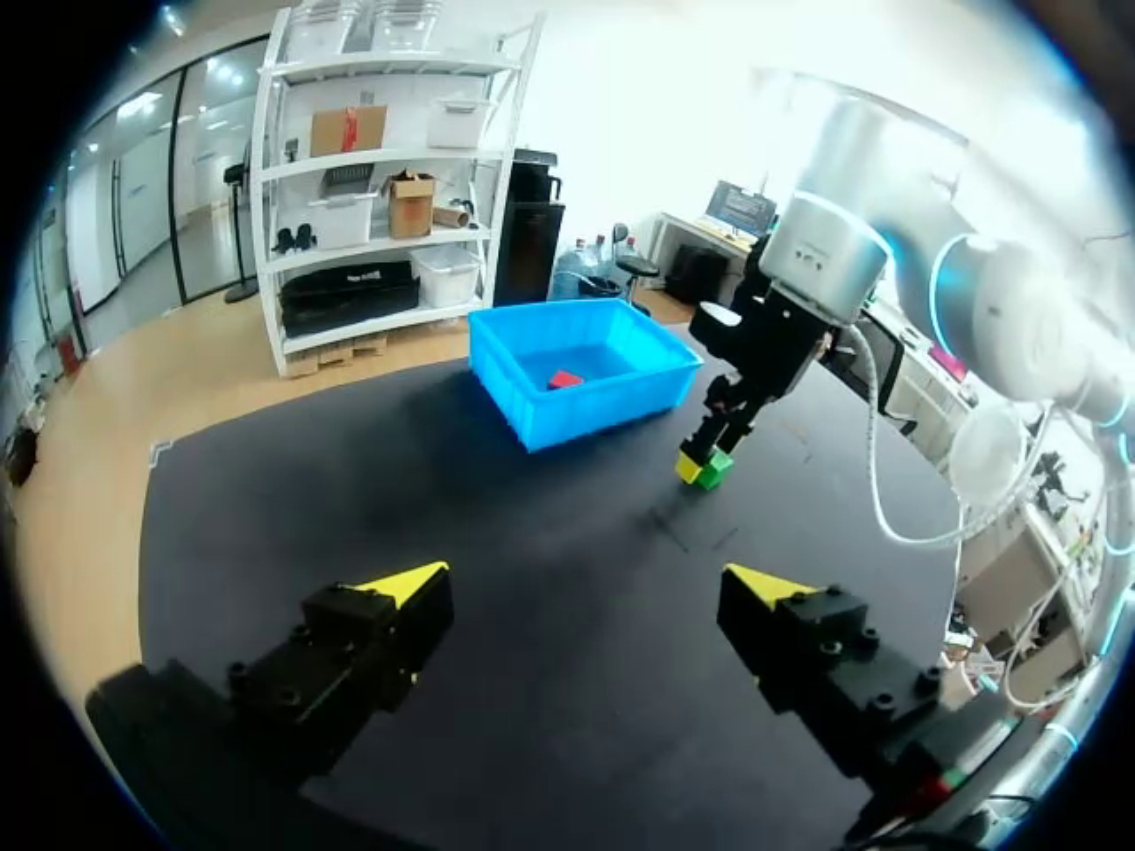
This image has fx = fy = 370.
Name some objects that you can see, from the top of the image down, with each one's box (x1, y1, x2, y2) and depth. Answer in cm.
- cardboard box: [383, 170, 434, 238]; 110.9 cm
- computer monitor: [706, 181, 777, 238]; 224.1 cm
- white metal shelf: [264, 227, 493, 273]; 119.1 cm
- large water bottle: [550, 238, 594, 300]; 203.0 cm
- clear plastic storage box: [410, 245, 481, 307]; 152.0 cm
- black stool: [615, 254, 660, 316]; 208.3 cm
- white metal shelf: [282, 298, 482, 355]; 157.8 cm
- blue plastic bin: [468, 300, 702, 452]; 49.9 cm
- black office chair: [823, 312, 919, 436]; 117.7 cm
- wooden pallet: [287, 332, 387, 378]; 135.8 cm

